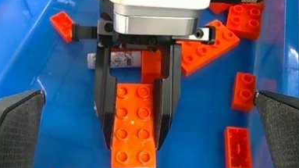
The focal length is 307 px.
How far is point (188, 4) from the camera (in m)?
0.142
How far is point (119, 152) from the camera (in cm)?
20.3
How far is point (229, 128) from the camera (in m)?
0.212
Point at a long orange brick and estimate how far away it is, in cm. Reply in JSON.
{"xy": [134, 123], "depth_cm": 21.4}
